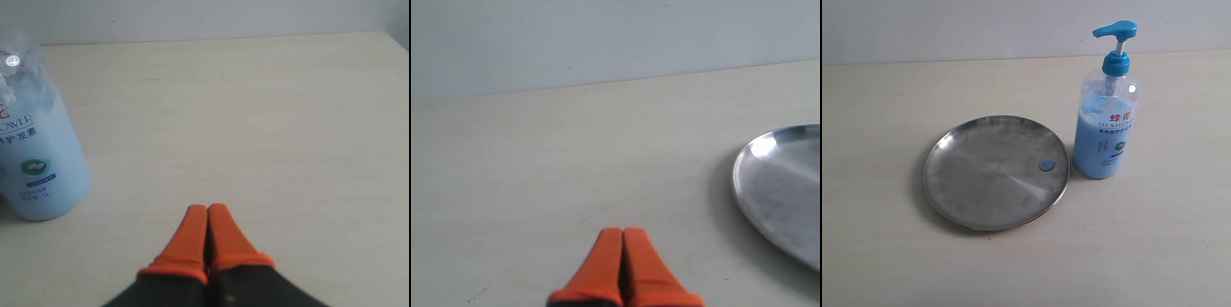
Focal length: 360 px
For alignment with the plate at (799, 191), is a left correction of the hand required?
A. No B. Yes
A.
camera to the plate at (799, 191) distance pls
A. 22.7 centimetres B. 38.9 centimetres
B.
